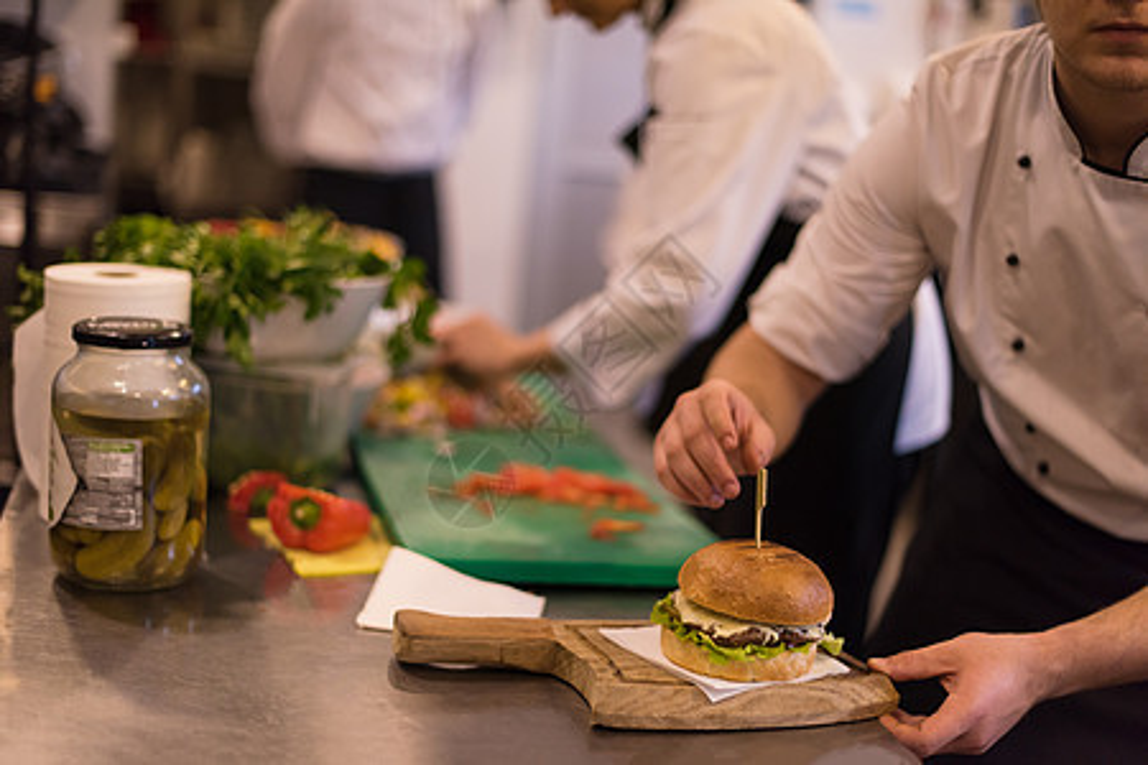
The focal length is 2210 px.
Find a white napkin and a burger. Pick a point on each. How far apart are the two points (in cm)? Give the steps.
White napkin: pixel (707, 684), depth: about 140.3 cm
Burger: pixel (748, 613), depth: about 142.8 cm
Offset in the image plane: about 5.1 cm
Depth offset = 142.8 - 140.3 = 2.5 cm
Straight-line distance = sqrt(offset in the image plane^2 + depth offset^2) = sqrt(5.1^2 + 2.5^2) = 5.7 cm
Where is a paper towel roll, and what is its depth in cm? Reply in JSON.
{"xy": [57, 337], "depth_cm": 163.2}
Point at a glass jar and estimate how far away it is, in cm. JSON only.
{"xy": [128, 455], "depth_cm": 151.1}
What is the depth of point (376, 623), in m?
1.54
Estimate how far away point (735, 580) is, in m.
1.44
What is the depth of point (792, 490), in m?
2.25
